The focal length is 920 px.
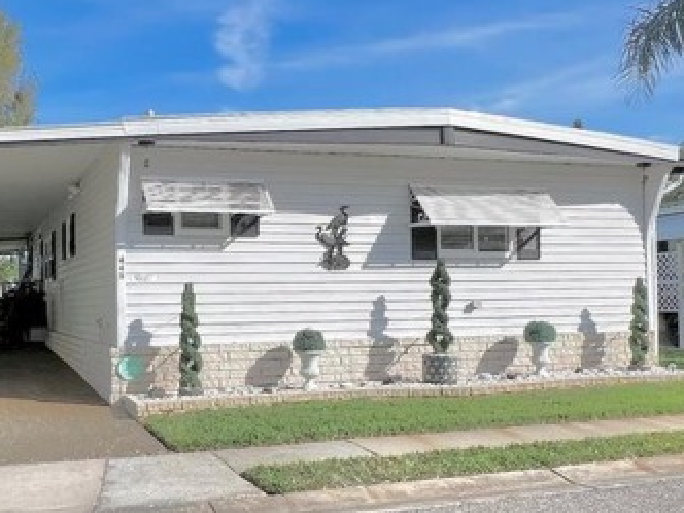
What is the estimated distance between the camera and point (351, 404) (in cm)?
1022

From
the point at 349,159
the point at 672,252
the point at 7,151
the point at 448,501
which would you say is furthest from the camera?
the point at 672,252

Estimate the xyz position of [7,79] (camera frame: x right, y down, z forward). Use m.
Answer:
(-9.65, -5.12, 25.38)

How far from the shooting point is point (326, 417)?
938 cm

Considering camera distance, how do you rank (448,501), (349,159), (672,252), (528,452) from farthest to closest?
(672,252) → (349,159) → (528,452) → (448,501)

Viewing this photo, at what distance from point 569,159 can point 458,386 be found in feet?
11.8

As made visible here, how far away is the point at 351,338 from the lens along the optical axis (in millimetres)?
11791

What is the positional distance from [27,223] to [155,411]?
36.1ft

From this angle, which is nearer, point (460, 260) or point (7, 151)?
point (7, 151)

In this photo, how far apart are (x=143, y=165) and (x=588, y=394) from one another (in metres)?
5.67

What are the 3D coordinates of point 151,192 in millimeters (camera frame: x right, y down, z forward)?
(-2123, -704, 10191)

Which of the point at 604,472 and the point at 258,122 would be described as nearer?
the point at 604,472

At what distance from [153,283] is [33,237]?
1173 centimetres

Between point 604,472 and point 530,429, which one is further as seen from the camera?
point 530,429

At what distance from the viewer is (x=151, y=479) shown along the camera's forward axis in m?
7.12

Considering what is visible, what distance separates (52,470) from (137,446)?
3.74 feet

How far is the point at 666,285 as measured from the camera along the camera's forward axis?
2082cm

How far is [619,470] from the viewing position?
805 cm

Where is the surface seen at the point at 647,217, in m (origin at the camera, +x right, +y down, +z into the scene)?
(4.14, -0.60, 14.18)

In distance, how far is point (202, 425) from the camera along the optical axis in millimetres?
8941

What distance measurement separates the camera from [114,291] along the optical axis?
1057 cm

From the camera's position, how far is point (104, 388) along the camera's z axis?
11.0m

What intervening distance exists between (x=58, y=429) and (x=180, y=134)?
347cm
